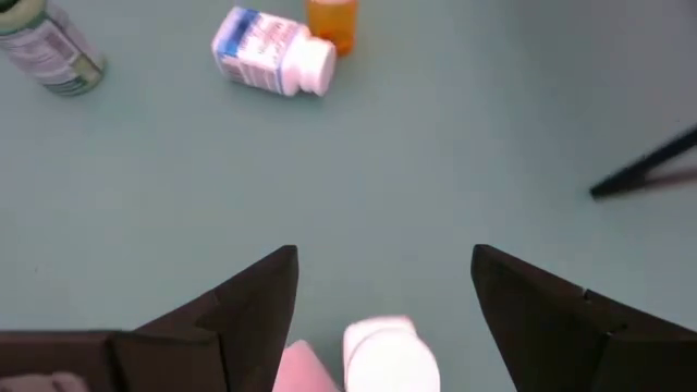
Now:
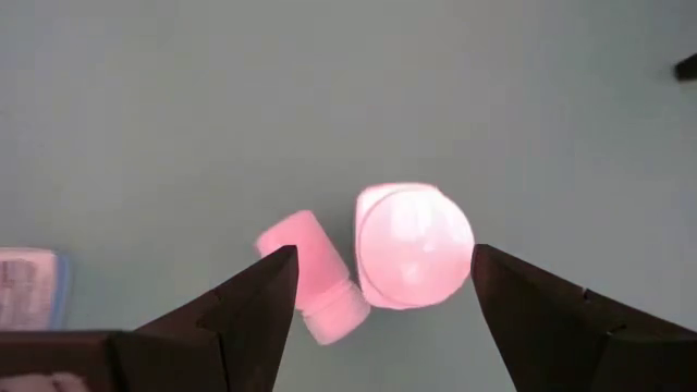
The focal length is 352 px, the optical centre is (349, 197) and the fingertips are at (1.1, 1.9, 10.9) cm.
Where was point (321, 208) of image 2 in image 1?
[316, 338]
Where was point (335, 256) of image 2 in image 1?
[330, 385]
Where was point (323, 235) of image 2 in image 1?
[319, 364]
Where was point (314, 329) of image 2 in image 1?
out of view
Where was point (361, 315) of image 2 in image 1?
out of view
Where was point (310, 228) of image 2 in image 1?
[307, 360]
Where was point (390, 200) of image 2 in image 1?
[371, 343]
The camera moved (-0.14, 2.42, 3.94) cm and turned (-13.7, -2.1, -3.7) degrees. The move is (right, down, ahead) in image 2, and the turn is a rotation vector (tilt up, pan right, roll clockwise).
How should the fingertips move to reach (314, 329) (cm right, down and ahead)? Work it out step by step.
Match in image 1: out of view, so can't triangulate
Estimated depth ≈ 16.9 cm
Right of the camera = (x - centre x) × depth / focal length = (314 - 349) × 16.9 / 352 = -1.7 cm
Down from the camera = (y - centre y) × depth / focal length = (329 - 197) × 16.9 / 352 = 6.3 cm
From the fingertips = (right, down, depth) - fingertips = (-1.7, 6.3, 16.9) - (1.1, 1.9, 10.9) = (-2.8, 4.4, 6.0) cm
Between the fingers? no
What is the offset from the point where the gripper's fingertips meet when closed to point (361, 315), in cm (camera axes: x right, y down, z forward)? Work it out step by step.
Match in image 1: out of view, so can't triangulate
Estimated depth ≈ 17.2 cm
Right of the camera = (x - centre x) × depth / focal length = (361 - 349) × 17.2 / 352 = 0.6 cm
Down from the camera = (y - centre y) × depth / focal length = (315 - 197) × 17.2 / 352 = 5.8 cm
From the fingertips = (right, down, depth) - fingertips = (0.6, 5.8, 17.2) - (1.1, 1.9, 10.9) = (-0.5, 3.9, 6.3) cm
Between the fingers? no
